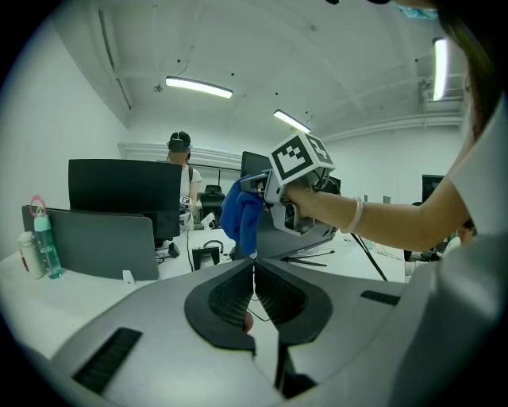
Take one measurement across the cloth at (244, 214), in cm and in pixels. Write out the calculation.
True span ≈ 9.2 cm
Edge pixels: (221, 211), (260, 217)
Apparent span = sqrt((260 - 221)^2 + (217 - 211)^2) = 39 px
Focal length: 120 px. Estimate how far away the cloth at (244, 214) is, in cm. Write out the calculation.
Depth = focal length * true span / apparent span = 120 * 9.2 / 39 = 28.3 cm
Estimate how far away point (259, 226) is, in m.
0.37
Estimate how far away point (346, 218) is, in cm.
17.0
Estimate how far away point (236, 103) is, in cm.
247.3
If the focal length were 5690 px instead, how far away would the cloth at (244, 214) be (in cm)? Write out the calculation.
Depth = focal length * true span / apparent span = 5690 * 9.2 / 39 = 1342.3 cm
